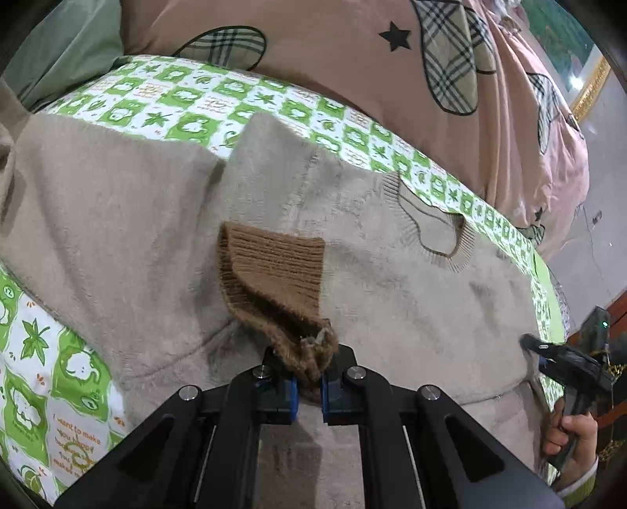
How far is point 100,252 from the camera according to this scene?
89mm

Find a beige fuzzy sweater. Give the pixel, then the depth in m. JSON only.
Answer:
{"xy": [392, 298], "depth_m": 0.176}

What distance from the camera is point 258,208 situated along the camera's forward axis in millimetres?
137

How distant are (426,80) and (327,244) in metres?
0.297

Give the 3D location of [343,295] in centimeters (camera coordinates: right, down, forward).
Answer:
(2.3, 2.1, 15.6)

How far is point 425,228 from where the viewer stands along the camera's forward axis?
0.251 m

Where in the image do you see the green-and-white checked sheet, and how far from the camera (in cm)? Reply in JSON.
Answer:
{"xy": [180, 106], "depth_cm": 17.2}

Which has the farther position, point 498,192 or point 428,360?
point 498,192

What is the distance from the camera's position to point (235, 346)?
0.110 metres

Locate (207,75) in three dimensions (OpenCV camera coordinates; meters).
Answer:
(-0.121, -0.224, 0.206)

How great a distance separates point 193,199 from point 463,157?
428 millimetres

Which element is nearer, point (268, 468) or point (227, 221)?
point (268, 468)

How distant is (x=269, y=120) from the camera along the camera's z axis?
140 millimetres

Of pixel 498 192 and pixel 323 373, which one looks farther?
pixel 498 192

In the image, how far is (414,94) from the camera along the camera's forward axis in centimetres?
26.2

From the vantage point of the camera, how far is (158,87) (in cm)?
16.9

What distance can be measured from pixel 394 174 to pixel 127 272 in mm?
257

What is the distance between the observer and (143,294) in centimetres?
9.8

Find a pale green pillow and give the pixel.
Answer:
(59, 51)

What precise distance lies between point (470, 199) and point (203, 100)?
1.446 feet

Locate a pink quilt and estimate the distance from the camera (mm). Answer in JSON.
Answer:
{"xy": [353, 59], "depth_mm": 227}
